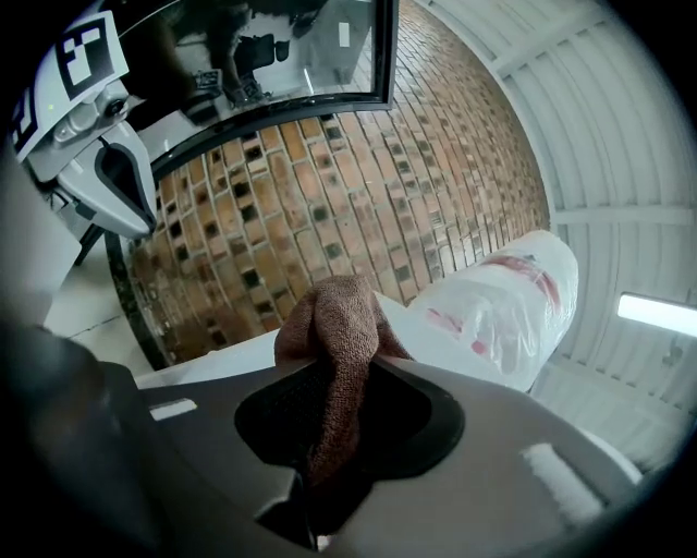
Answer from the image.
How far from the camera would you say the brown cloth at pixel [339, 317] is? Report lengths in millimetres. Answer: 103
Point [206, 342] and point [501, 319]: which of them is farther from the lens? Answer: point [206, 342]
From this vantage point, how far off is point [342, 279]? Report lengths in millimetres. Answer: 125
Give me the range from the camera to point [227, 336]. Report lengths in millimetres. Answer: 406
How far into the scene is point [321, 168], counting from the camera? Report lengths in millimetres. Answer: 408
